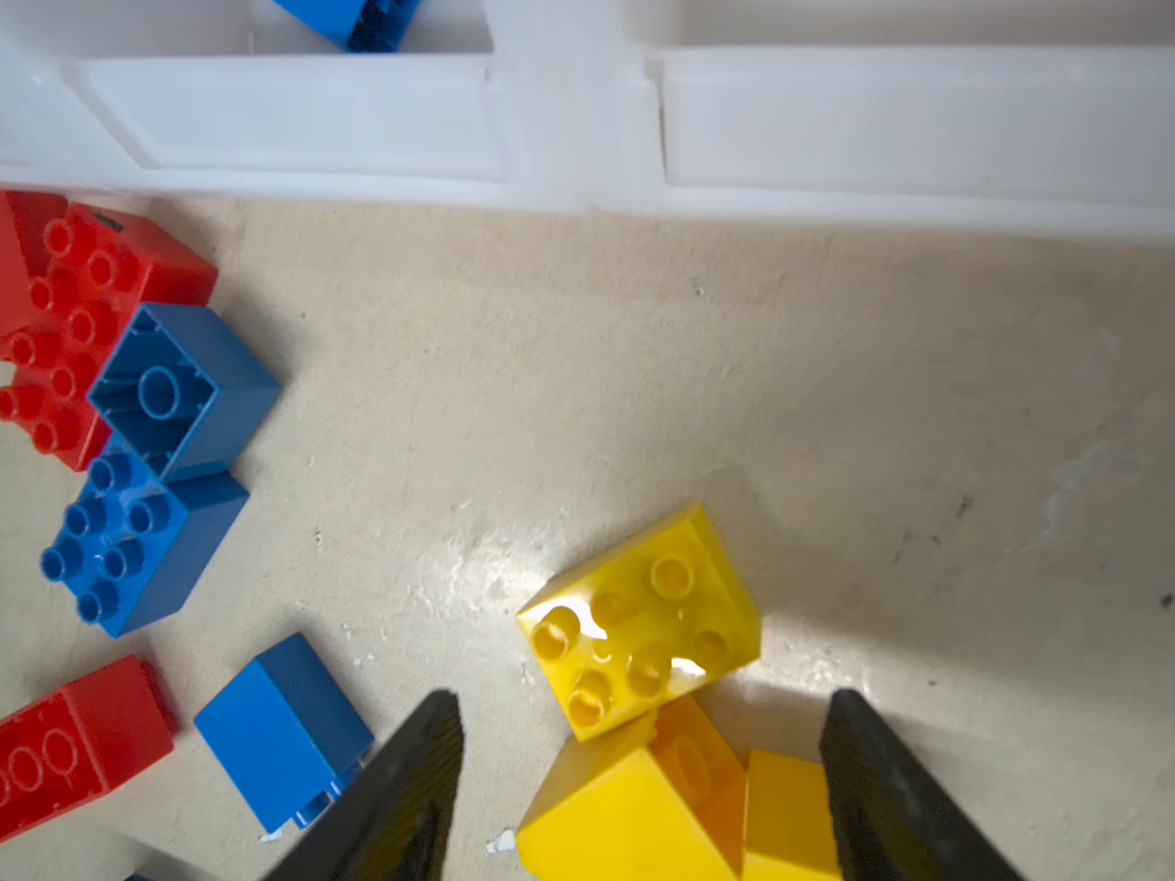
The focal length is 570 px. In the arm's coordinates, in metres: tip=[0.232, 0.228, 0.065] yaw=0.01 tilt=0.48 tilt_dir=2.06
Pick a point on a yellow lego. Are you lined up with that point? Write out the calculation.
Yellow lego: pixel (638, 626)
Going straight down, the gripper lands at: (672, 643)
Offset right in the picture ~ -0.008 m
Offset up in the picture ~ 0.003 m
Picture right, in the arm's axes = (cos(yaw), sin(yaw)) = (cos(0.01), sin(0.01)) = (1.000, 0.010)
Picture up, in the arm's axes = (-sin(yaw), cos(yaw)) = (-0.010, 1.000)
Move = offset right * picture right + offset up * picture up = -0.008 * (1.000, 0.010) + 0.003 * (-0.010, 1.000) = (-0.008, 0.003) m
Target = tip + move = (0.232, 0.228) + (-0.008, 0.003) = (0.224, 0.231) m
Length of the move = sqrt((-0.008)**2 + 0.003**2) = 0.009 m
Lined up (within 0.02 m)? 0.009 < 0.02, so yes
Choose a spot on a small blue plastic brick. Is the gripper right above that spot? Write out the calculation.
Small blue plastic brick: pixel (288, 738)
Going straight down, the gripper lands at: (672, 643)
Offset right in the picture ~ -0.107 m
Offset up in the picture ~ -0.038 m
Picture right, in the arm's axes = (cos(yaw), sin(yaw)) = (cos(0.01), sin(0.01)) = (1.000, 0.010)
Picture up, in the arm's axes = (-sin(yaw), cos(yaw)) = (-0.010, 1.000)
Move = offset right * picture right + offset up * picture up = -0.107 * (1.000, 0.010) + (-0.038) * (-0.010, 1.000) = (-0.107, -0.039) m
Target = tip + move = (0.232, 0.228) + (-0.107, -0.039) = (0.125, 0.189) m
Length of the move = sqrt((-0.107)**2 + (-0.039)**2) = 0.114 m
Lined up (within 0.02 m)? 0.114 >= 0.02, so no
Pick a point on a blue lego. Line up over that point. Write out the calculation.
Blue lego: pixel (136, 544)
Going straight down, the gripper lands at: (672, 643)
Offset right in the picture ~ -0.151 m
Offset up in the picture ~ 0.012 m
Picture right, in the arm's axes = (cos(yaw), sin(yaw)) = (cos(0.01), sin(0.01)) = (1.000, 0.010)
Picture up, in the arm's axes = (-sin(yaw), cos(yaw)) = (-0.010, 1.000)
Move = offset right * picture right + offset up * picture up = -0.151 * (1.000, 0.010) + 0.012 * (-0.010, 1.000) = (-0.151, 0.010) m
Target = tip + move = (0.232, 0.228) + (-0.151, 0.010) = (0.081, 0.238) m
Length of the move = sqrt((-0.151)**2 + 0.010**2) = 0.151 m
Lined up before moving (within 0.02 m)? 0.151 >= 0.02, so no
